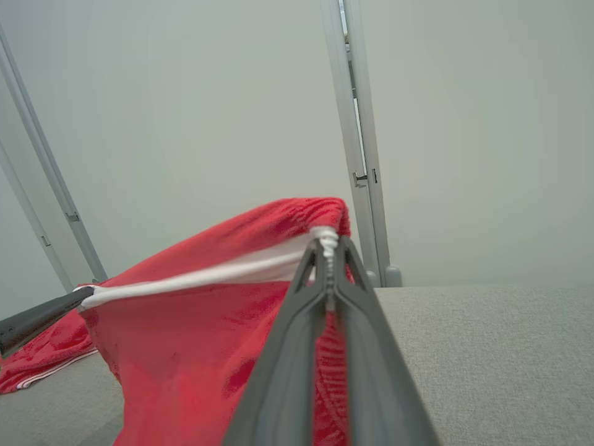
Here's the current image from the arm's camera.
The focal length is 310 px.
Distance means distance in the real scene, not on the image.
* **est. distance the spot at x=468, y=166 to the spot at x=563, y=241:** 256 mm
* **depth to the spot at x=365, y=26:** 585 mm
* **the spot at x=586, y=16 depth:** 460 mm
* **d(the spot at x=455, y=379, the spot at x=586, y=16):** 634 mm
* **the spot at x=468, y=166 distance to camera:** 607 mm
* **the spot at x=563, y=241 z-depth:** 589 mm
